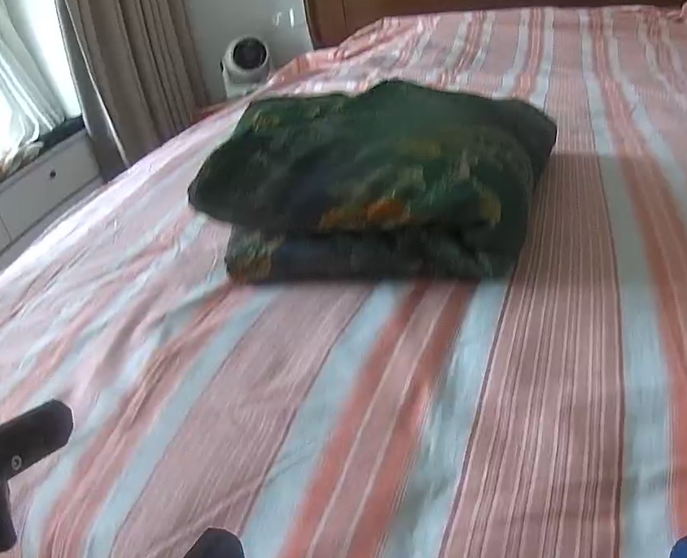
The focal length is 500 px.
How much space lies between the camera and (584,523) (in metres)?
0.182

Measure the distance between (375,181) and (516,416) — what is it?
0.203 meters

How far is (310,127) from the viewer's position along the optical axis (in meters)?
0.433

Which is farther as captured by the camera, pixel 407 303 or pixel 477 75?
pixel 477 75

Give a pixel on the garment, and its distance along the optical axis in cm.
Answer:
(374,189), 37.0 cm

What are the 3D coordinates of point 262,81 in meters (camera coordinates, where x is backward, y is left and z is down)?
(-1.995, 0.370, -0.839)

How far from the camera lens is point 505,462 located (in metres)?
0.225

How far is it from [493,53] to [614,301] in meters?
1.205

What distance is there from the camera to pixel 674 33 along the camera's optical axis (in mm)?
1245

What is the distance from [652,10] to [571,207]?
1.481 metres

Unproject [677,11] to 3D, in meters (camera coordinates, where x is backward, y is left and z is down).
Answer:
(-1.275, -1.044, -1.015)

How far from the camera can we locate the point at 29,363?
0.468m

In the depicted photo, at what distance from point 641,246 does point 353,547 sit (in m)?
0.314

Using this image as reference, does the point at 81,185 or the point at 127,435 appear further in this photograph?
the point at 81,185

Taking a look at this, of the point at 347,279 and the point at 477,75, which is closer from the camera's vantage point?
the point at 347,279

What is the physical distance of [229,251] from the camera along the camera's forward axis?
18.46 inches

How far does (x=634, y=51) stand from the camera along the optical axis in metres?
1.173

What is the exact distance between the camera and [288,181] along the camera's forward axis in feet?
1.310
